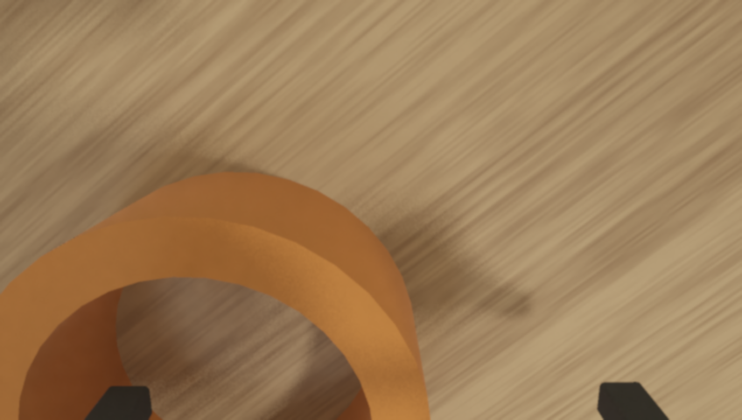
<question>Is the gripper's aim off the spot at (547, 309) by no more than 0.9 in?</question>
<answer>No</answer>
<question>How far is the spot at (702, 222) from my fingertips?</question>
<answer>I estimate 10.5 cm.</answer>
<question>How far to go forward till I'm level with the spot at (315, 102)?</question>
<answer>Something like 4.2 cm.</answer>
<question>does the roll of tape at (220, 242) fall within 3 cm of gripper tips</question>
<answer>No</answer>
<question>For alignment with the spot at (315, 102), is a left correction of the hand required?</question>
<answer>Yes</answer>
